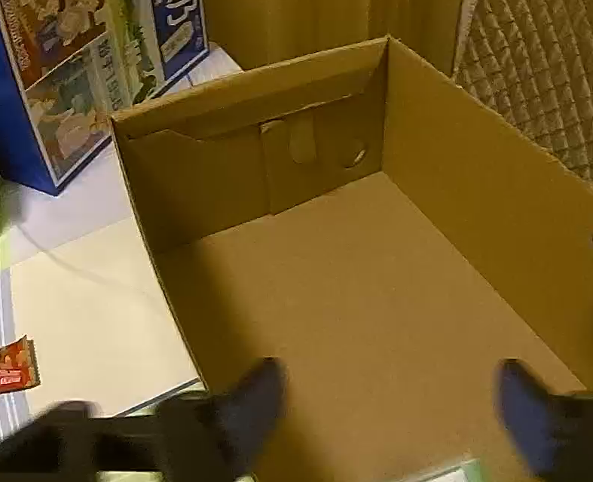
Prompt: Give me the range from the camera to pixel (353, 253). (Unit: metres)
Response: 0.42 m.

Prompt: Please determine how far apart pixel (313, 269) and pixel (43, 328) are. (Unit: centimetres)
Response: Best guess: 21 cm.

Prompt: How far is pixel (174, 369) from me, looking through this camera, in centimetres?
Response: Roughly 36 cm from the viewpoint.

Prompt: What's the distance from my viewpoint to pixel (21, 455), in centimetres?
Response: Close to 8 cm.

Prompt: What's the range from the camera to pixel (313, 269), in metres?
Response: 0.42 m, roughly.

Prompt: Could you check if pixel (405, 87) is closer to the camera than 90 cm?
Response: Yes

